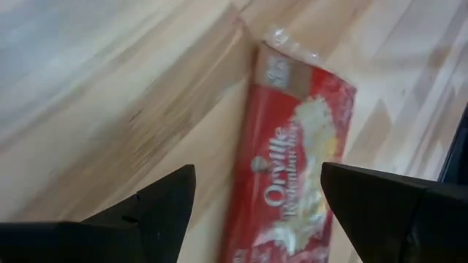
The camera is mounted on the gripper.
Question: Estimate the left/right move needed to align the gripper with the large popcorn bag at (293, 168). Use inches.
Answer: 1.2 inches right

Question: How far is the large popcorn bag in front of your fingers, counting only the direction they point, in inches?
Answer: roughly 1.9 inches

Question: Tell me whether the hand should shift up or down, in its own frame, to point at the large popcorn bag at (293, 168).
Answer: down

